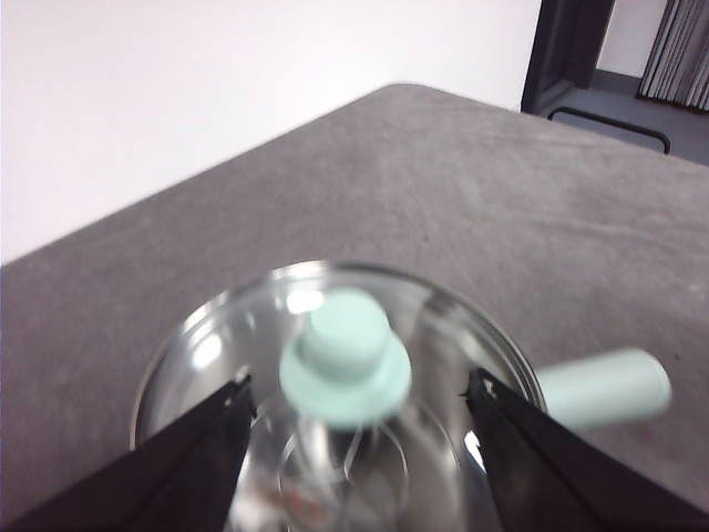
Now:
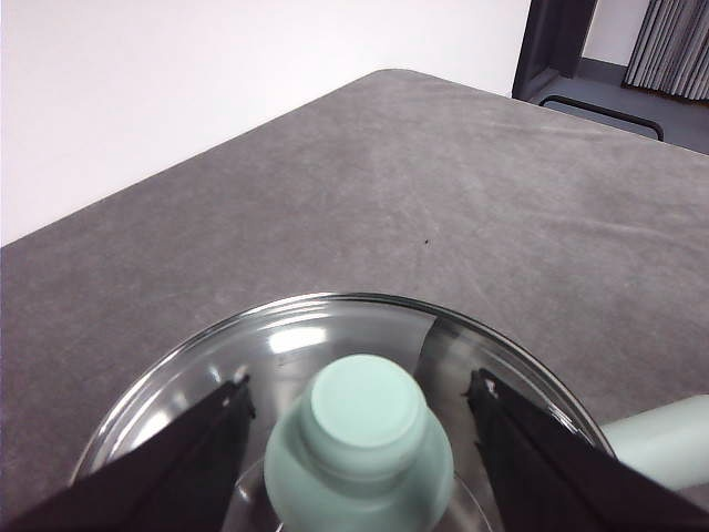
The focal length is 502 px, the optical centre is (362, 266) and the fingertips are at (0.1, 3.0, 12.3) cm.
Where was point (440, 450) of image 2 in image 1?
[399, 361]
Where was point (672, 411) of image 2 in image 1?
[602, 360]
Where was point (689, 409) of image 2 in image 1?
[619, 360]
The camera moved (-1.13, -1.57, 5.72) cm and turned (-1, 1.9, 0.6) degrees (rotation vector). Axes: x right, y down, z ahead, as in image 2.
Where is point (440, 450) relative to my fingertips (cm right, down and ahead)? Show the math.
Same point in image 1: (399, 361)
Lens distortion: small
Without the rotation = (399, 361) rotated by (1, -1.9, -0.6) degrees = (383, 351)
Parallax in y = 351 − 450 = -99 px
Pixels from centre = 351 − 266 = 85 px
Depth = (focal length × move down − pixels from centre × move ahead) / parallax = (502 × (-1.57) − 85 × 5.72) / (-99) = (-788.14 − 486.2) / (-99) = -1274.34 / (-99) = 12.9 cm
Right of the camera = (x − centre x) × depth / focal length = (440 − 362) × 12.9 / 502 = 2.0 cm
Down from the camera = (y − centre y) × depth / focal length = (450 − 266) × 12.9 / 502 = 4.7 cm
Offset = (right, down, depth) − fingertips = (2.0, 4.7, 12.9) − (0.1, 3.0, 12.3) = (1.9, 1.7, 0.6) cm
Would closing now pinch that exact spot? maybe
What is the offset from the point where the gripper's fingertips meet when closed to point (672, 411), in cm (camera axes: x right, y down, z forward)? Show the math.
Same point in image 1: (602, 360)
Lens distortion: small
Without the rotation = (602, 360) rotated by (1, -1.9, -0.6) degrees = (582, 347)
Parallax in x = 582 − 672 = -90 px
Pixels from centre = 582 − 362 = 220 px
Depth = (focal length × move right − pixels from centre × move ahead) / parallax = (502 × (-1.13) − 220 × 5.72) / (-90) = (-567.26 − 1258.4) / (-90) = -1825.66 / (-90) = 20.3 cm
Right of the camera = (x − centre x) × depth / focal length = (672 − 362) × 20.3 / 502 = 12.5 cm
Down from the camera = (y − centre y) × depth / focal length = (411 − 266) × 20.3 / 502 = 5.9 cm
Offset = (right, down, depth) − fingertips = (12.5, 5.9, 20.3) − (0.1, 3.0, 12.3) = (12.4, 2.9, 8.0) cm
Would closing now pinch that exact spot? no
